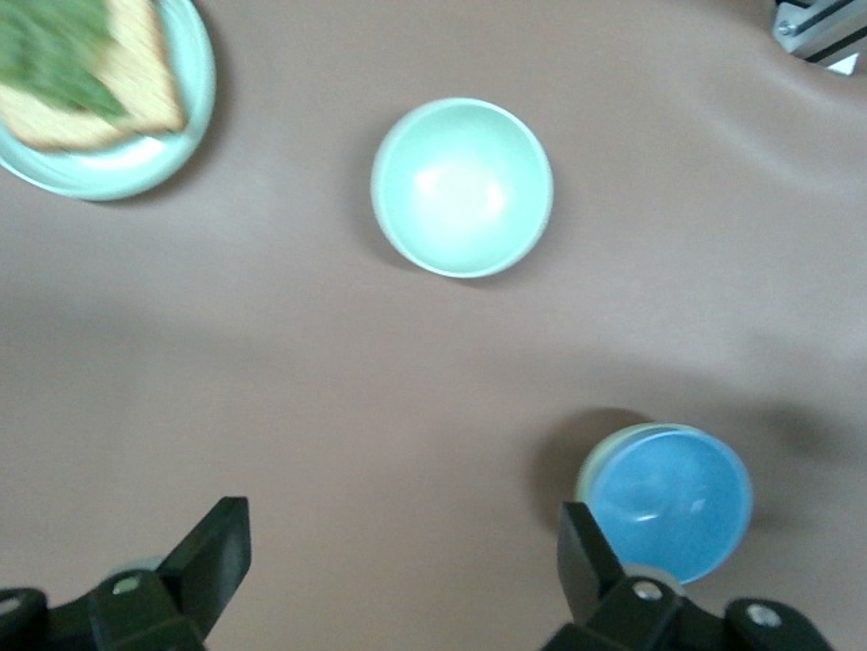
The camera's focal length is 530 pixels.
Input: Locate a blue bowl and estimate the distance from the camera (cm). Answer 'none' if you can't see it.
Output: (668, 502), 46.2 cm
